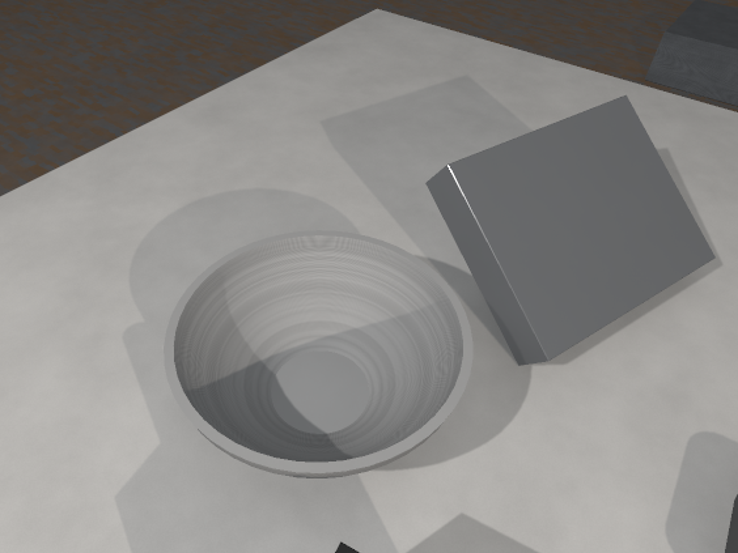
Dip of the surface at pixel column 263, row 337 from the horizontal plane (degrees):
41 degrees
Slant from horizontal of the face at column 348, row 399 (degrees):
0 degrees
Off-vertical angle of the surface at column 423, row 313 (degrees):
33 degrees
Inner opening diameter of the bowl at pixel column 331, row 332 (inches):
6.0 in
